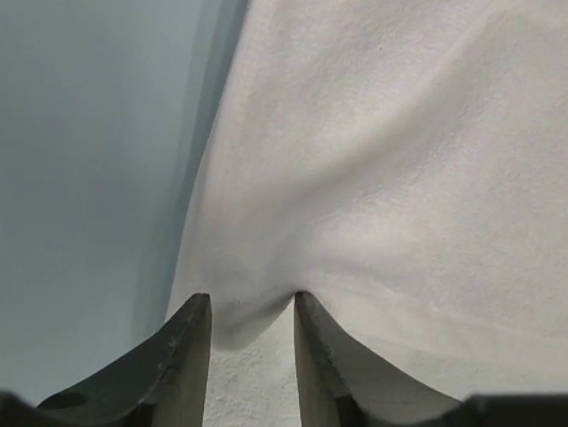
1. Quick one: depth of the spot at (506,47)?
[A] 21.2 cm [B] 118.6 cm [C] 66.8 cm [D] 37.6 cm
A
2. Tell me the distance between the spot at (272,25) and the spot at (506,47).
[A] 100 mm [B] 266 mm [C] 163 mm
A
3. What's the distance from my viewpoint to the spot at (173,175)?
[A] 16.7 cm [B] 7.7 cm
A
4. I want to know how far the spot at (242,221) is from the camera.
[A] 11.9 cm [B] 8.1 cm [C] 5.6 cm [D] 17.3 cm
D
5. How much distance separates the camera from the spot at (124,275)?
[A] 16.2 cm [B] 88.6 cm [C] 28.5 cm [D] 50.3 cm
A
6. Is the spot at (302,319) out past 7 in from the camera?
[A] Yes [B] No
B
